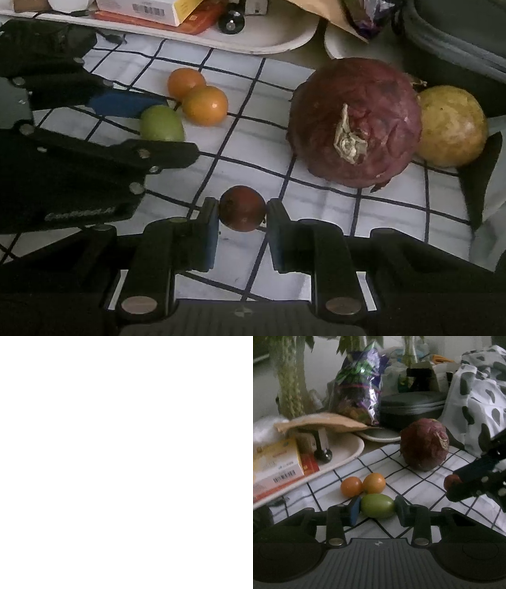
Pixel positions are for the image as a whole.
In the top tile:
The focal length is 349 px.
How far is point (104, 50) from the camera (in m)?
0.30
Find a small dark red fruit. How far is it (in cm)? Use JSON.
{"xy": [241, 207], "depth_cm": 14.0}
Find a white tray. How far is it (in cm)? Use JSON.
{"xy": [274, 39], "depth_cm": 30.3}
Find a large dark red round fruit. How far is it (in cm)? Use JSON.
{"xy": [355, 122], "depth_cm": 16.3}
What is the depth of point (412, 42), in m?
0.23
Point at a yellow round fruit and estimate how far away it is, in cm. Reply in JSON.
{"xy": [451, 125], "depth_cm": 18.8}
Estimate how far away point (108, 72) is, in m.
0.28
